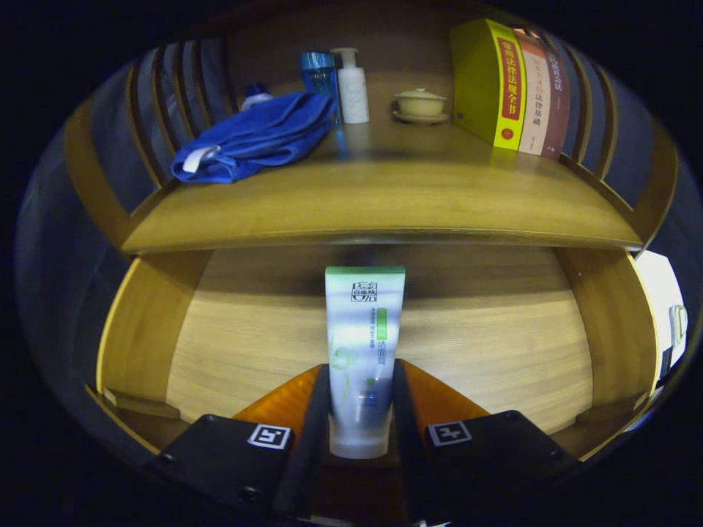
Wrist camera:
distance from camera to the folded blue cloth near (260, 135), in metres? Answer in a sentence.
The depth of the folded blue cloth near (260, 135) is 0.183 m.
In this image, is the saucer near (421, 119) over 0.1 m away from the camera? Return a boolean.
true
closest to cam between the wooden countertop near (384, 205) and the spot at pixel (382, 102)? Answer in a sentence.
Checking the wooden countertop near (384, 205) against the spot at pixel (382, 102), the one with less depth is the wooden countertop near (384, 205).
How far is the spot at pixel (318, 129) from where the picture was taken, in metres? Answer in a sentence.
Measured from the camera, the spot at pixel (318, 129) is 0.230 m away.
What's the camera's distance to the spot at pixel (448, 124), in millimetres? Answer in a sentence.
The estimated depth of the spot at pixel (448, 124) from the camera is 312 mm.
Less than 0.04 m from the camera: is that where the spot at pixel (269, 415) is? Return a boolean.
false
